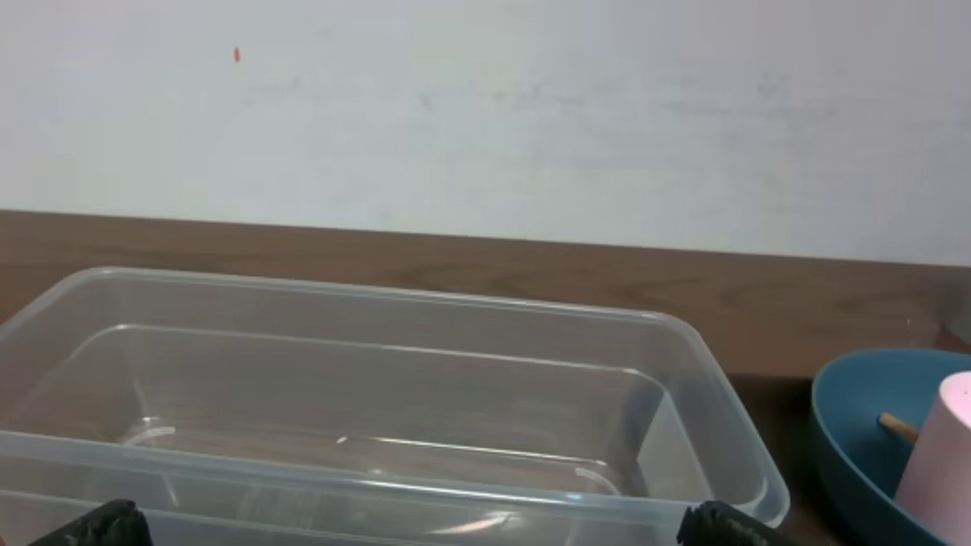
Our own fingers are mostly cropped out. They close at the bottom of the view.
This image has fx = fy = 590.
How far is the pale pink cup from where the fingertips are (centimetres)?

I estimate 28.5 cm.

